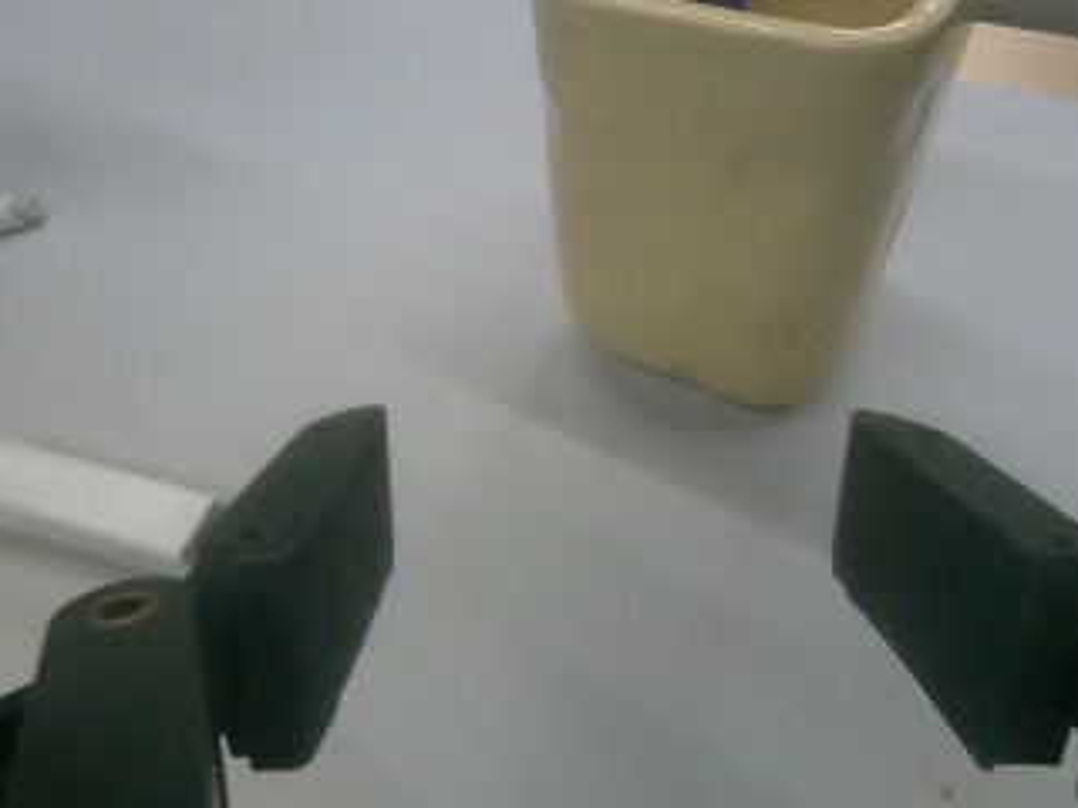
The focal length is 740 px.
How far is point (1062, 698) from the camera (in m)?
0.068
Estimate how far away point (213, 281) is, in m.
0.274
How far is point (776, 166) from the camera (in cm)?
14.6
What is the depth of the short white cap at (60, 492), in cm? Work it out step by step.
Actual size ≈ 2.2 cm
Edges: (48, 539), (70, 458)
Size in the image = √((70 - 48)² + (539 - 458)²) = 84 px
Depth = focal length × actual size / size in the image = 740 × 2.2 / 84 = 19.4 cm
